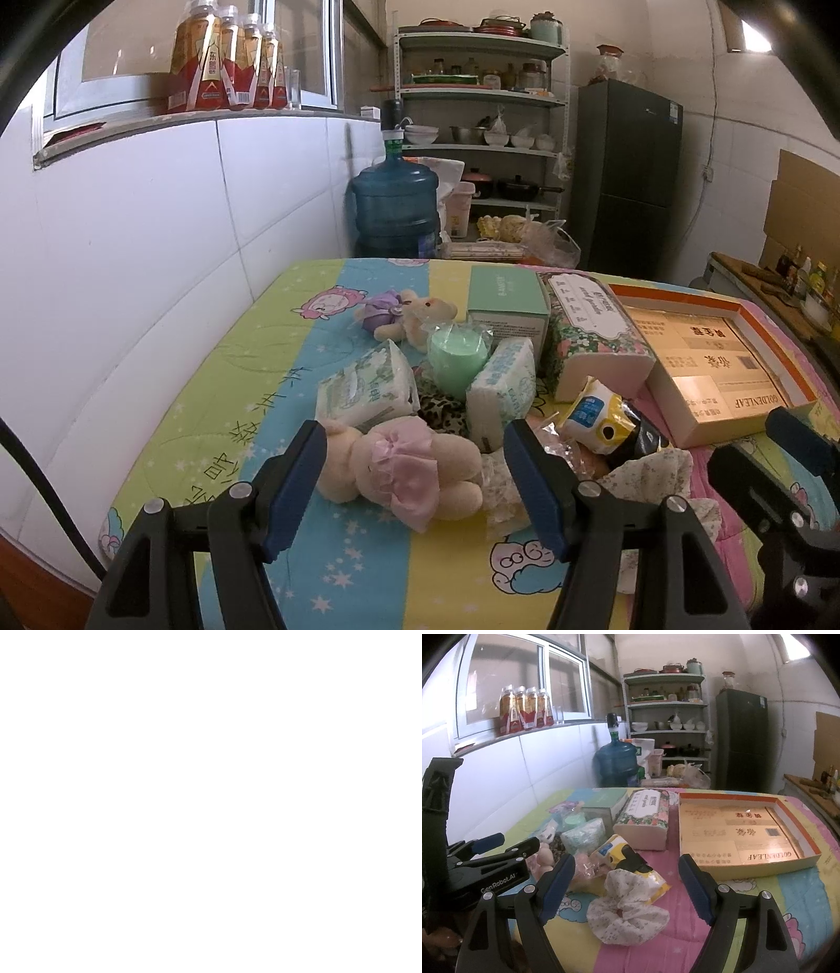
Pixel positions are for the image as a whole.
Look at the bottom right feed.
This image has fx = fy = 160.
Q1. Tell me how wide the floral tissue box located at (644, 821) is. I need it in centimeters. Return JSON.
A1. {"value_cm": 8.1}

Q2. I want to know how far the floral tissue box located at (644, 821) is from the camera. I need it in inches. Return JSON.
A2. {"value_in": 9.5}

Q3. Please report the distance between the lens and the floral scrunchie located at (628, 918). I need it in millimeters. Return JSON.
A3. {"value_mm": 133}

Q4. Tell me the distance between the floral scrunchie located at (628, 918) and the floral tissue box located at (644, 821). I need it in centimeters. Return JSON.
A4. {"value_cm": 14.3}

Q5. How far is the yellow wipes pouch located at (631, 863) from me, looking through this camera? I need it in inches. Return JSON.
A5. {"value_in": 7.5}

